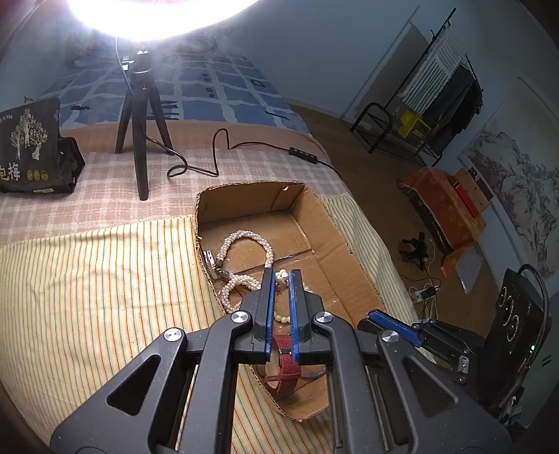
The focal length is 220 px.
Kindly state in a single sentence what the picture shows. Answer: The picture shows a black mechanical gripper positioned above a box of assorted items on a cloth-covered surface in an indoor room.
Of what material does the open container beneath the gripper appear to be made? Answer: Brown cardboard
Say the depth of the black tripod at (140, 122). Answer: 0.213 m
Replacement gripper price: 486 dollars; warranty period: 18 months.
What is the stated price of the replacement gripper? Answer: The stated price of the replacement gripper is 486 dollars.
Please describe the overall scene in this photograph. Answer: The photograph presents a fisheye view of a room in which black robotic gripper linkages extend over an open box resting on a striped cloth. The box contains a beaded strand and a red item, among other objects. A bright light on a stand illuminates the area from behind, while a rack with hanging fabric stands on the floor to the right.
